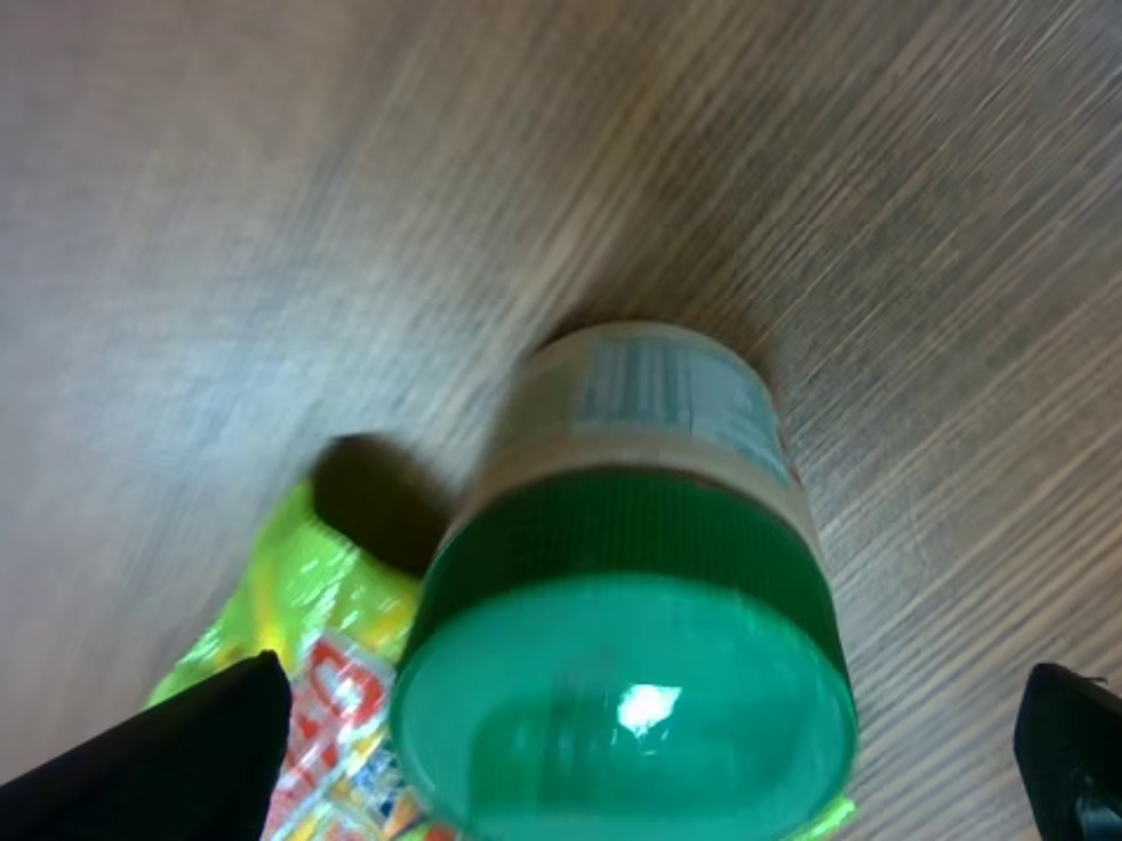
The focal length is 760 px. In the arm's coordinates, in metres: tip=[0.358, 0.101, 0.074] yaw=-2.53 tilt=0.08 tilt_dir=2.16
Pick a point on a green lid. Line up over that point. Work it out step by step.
Green lid: at (625, 709)
Going straight down, the gripper lands at: (651, 664)
Offset right in the image ≈ -0.003 m
Offset up in the image ≈ -0.008 m
Image right, in the arm's axes = (cos(yaw), sin(yaw)) = (cos(-2.53), sin(-2.53)) = (-0.819, -0.574)
Image up, in the arm's axes = (-sin(yaw), cos(yaw)) = (0.574, -0.819)
Move = offset right × image right + offset up × image up = -0.003 × (-0.819, -0.574) + (-0.008) × (0.574, -0.819) = (-0.002, 0.008) m
Target = tip + move = (0.358, 0.101) + (-0.002, 0.008) = (0.356, 0.109) m
Length of the move = √((-0.002)² + 0.008²) = 0.008 m
Lined up before the move (within 0.02 m)? 0.008 < 0.02, so yes
